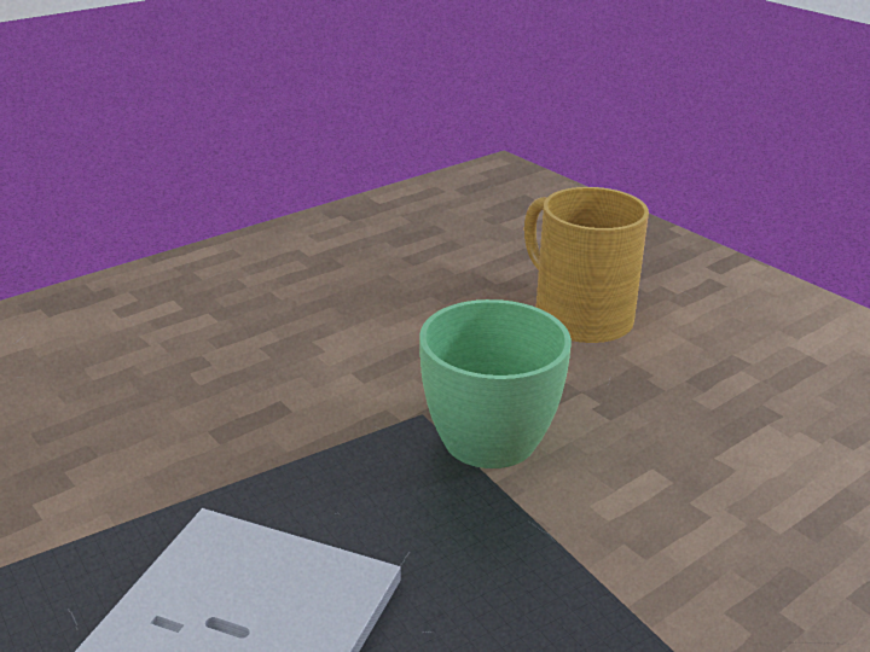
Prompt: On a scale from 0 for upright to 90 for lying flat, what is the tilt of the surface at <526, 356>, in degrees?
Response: 9

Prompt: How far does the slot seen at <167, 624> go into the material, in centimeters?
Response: 0.5

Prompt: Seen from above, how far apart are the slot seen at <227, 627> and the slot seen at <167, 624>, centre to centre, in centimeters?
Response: 3.1

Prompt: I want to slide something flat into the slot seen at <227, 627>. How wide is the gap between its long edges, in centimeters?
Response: 0.7

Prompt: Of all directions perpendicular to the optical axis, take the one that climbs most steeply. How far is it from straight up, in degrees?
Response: 31

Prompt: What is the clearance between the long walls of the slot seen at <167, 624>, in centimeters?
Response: 0.6

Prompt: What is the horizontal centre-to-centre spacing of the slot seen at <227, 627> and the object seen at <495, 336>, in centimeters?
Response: 22.1

